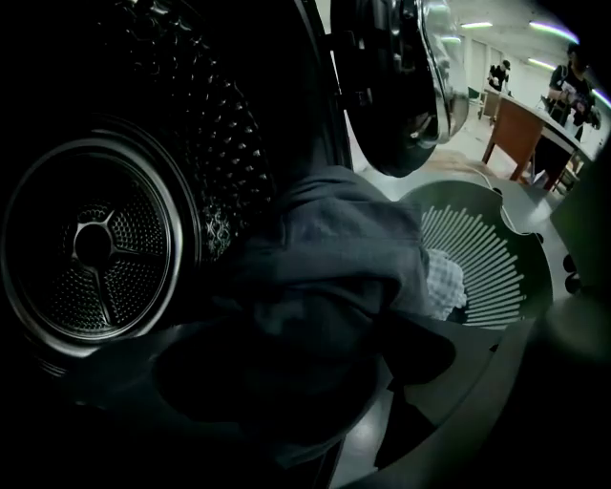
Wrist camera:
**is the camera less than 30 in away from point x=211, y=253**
yes

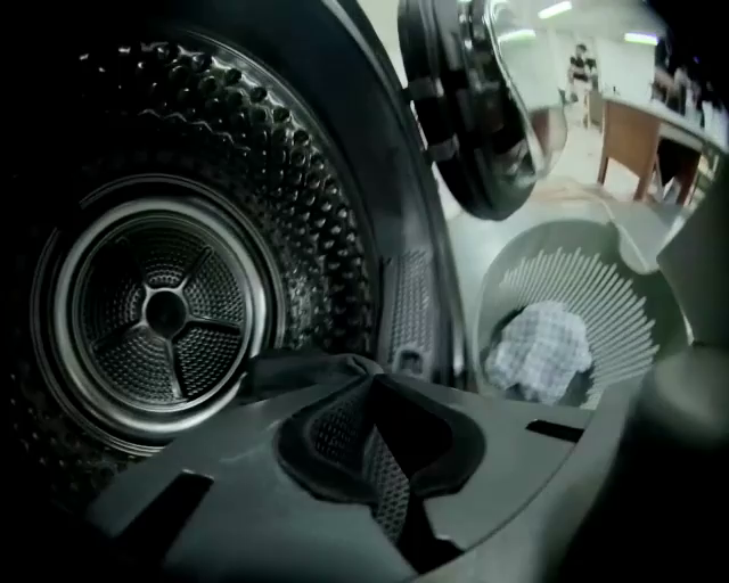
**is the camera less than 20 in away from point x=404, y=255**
yes

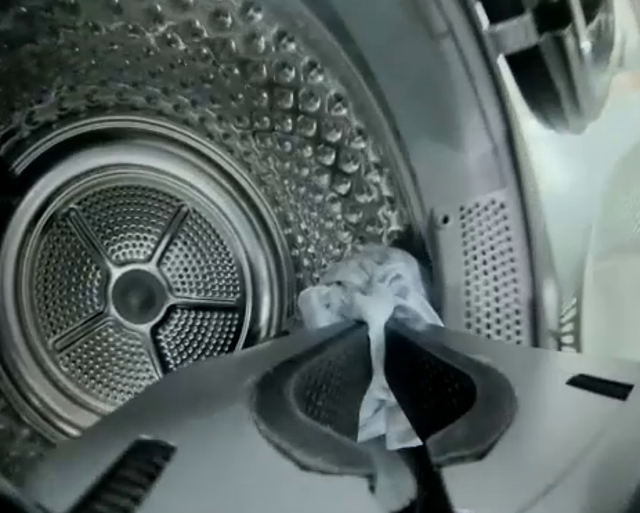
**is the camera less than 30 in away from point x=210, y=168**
yes

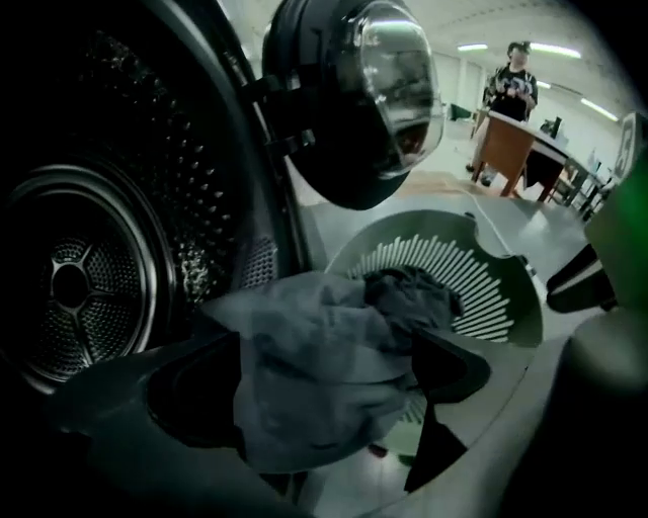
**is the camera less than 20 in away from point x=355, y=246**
yes

